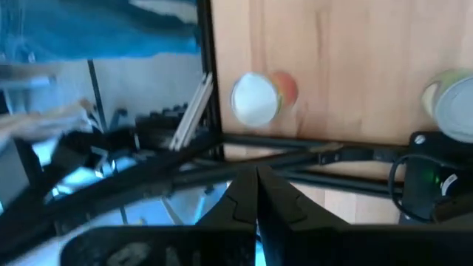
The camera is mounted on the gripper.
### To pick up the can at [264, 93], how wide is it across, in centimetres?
About 6.2 centimetres

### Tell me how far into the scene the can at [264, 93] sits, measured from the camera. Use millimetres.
About 291 millimetres

